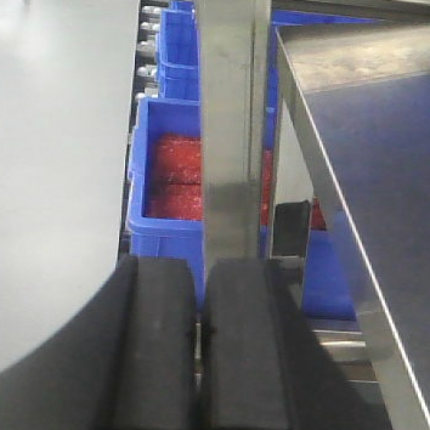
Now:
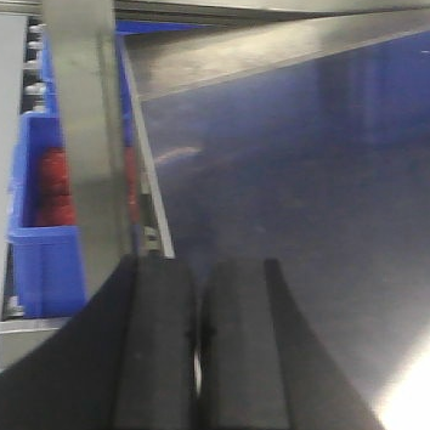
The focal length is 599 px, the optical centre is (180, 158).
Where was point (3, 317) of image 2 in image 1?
hidden
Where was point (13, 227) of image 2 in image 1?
[133, 216]
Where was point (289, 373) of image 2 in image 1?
on the gripper
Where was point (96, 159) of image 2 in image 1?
[232, 158]
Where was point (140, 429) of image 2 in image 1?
on the gripper
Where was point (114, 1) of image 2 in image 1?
out of view
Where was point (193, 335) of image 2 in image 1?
on the gripper
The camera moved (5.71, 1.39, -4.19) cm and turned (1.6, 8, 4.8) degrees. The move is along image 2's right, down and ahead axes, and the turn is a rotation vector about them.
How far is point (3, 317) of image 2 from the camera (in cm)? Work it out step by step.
In image 1: hidden, so can't triangulate
Depth by eye ≈ 84.7 cm
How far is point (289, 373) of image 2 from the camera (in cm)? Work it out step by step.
In image 1: it moves with the camera, so can't triangulate
Depth by eye ≈ 8.0 cm
